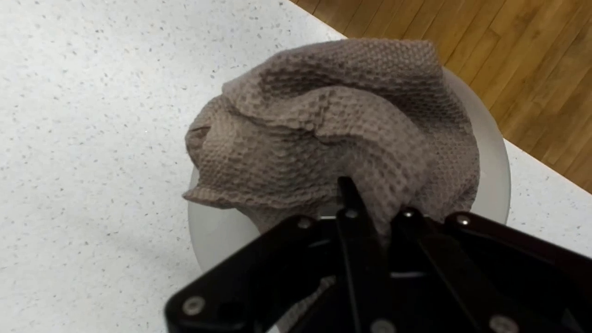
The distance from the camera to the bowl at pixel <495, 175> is 9.8 in.
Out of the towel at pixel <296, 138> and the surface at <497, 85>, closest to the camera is the towel at pixel <296, 138>.
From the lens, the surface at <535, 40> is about 46.6 in away.
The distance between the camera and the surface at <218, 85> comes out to 10.6 in.
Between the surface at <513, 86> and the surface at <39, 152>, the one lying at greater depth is the surface at <513, 86>.
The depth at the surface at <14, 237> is 11.2 in.
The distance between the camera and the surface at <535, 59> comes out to 47.3 in.
